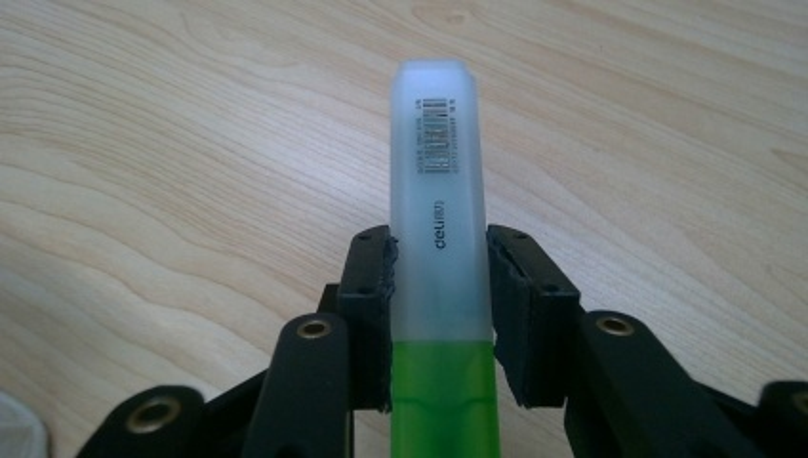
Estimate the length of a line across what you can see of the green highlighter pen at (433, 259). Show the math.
Actual span ~ 2.0 cm
Endpoints: (399, 259), (486, 259)
Apparent span = 486 - 399 = 87 px
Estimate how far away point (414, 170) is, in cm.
10.3
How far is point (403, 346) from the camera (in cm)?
8.8
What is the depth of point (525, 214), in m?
0.170
